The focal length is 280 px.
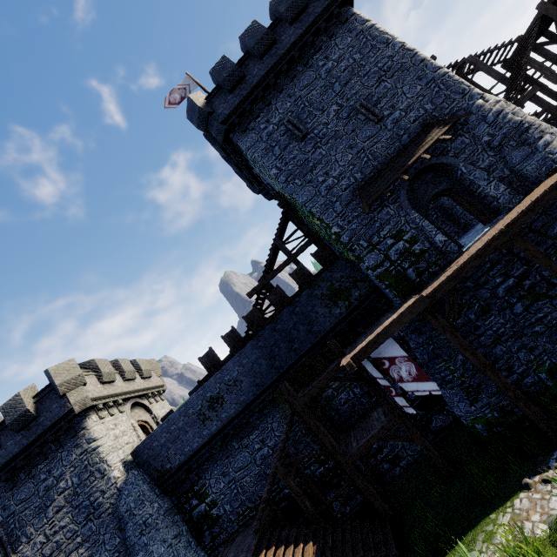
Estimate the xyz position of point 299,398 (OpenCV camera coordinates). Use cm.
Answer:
(97, 546, 1270)

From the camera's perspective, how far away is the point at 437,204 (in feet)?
67.9

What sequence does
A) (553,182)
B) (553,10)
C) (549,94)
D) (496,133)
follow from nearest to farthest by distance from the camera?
(553,182)
(496,133)
(553,10)
(549,94)

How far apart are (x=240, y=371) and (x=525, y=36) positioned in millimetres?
26023

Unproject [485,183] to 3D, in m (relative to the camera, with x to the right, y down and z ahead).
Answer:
(9.50, -4.38, 12.80)

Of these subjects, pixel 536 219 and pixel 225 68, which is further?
pixel 225 68

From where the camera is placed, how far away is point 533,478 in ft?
27.4

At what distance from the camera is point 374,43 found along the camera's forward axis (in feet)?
49.4

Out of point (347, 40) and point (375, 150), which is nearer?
point (375, 150)

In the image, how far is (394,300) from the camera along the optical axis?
14.6 meters

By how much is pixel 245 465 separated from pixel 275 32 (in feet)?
82.5

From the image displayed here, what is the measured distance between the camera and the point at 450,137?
12.7 m

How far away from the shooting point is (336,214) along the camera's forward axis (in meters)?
14.7

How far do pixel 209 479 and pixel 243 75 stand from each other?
23706 mm

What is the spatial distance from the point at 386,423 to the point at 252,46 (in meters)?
20.7

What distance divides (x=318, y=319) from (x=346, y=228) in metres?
5.39

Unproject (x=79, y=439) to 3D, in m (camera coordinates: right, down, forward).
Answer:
(-11.46, 9.30, 16.05)

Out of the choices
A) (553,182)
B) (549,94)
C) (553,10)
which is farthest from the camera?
(549,94)

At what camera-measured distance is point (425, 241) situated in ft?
43.9

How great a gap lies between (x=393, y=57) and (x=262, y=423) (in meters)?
21.4

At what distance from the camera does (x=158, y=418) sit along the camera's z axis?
22094mm

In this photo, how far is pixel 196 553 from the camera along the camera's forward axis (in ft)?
47.7

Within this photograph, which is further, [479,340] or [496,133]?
[496,133]
